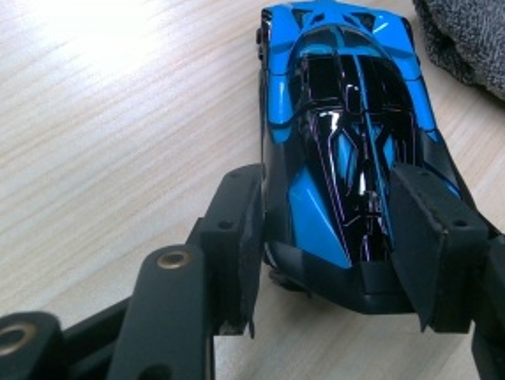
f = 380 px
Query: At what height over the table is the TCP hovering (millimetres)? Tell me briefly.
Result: The tool tip's height over the table is 28 mm.
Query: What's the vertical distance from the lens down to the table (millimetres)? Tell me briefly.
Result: The lens's height over the table is 127 mm.
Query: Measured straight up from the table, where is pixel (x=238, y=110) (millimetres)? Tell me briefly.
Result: Measured up from the table, pixel (x=238, y=110) is at 0 mm.
